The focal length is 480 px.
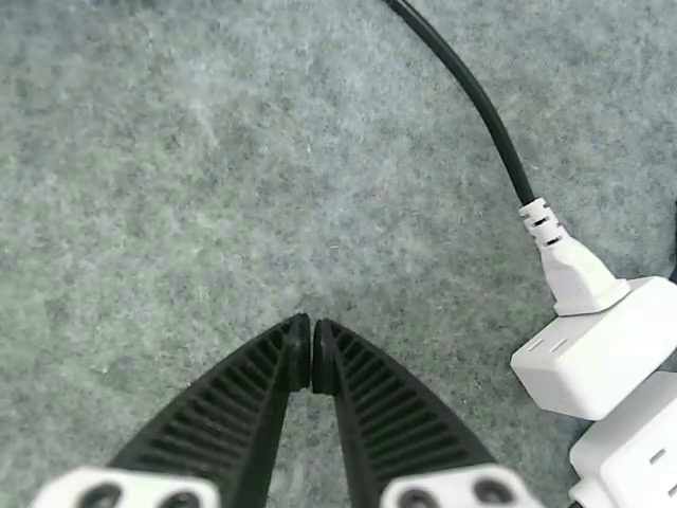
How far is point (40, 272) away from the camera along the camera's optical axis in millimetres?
135

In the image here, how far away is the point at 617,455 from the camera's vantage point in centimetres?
14.6

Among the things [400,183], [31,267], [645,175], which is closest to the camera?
[31,267]

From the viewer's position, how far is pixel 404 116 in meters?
0.16

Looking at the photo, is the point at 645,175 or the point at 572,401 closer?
the point at 572,401

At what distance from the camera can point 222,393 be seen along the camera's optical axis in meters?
0.10

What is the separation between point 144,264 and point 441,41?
12.3 centimetres

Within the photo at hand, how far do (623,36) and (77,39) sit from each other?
0.19 meters

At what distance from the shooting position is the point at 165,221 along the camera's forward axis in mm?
143

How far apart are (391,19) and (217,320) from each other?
117 mm

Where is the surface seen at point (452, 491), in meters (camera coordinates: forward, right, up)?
(0.070, 0.015, -0.035)

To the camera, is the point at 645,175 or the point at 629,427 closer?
the point at 629,427

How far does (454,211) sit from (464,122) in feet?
0.10

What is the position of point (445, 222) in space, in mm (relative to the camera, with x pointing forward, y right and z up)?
(162, 33, 11)

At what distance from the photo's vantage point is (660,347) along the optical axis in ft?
0.46

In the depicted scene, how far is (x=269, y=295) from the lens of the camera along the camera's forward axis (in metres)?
0.15

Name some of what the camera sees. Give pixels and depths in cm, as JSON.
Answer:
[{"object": "white plug", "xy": [571, 272], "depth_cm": 15.0}, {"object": "socket", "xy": [592, 357], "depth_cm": 13.9}]

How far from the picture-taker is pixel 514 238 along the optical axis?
0.17 m
